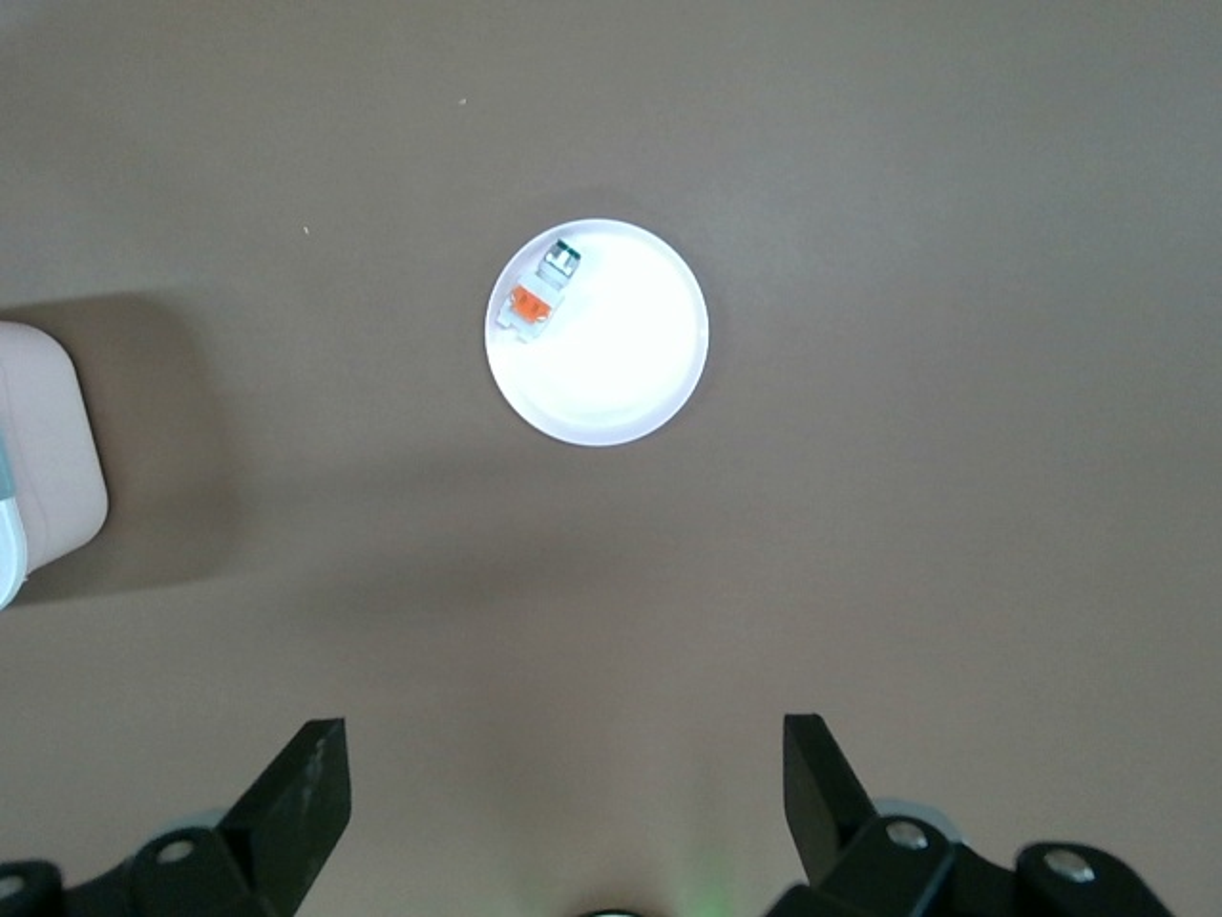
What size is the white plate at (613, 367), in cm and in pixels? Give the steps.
Physical size ≈ 18.3 cm
Edge pixels: (596, 220), (596, 444)
Size in the image = 444 - 220 = 224 px
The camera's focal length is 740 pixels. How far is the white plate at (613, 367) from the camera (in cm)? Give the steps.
Depth = focal length * physical size / size in the image = 740 * 18.3 / 224 = 60.5 cm
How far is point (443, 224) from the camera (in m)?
0.610
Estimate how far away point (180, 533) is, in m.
0.656
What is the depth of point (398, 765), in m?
0.694
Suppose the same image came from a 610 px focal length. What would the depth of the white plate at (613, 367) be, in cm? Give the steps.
Depth = focal length * physical size / size in the image = 610 * 18.3 / 224 = 49.8 cm
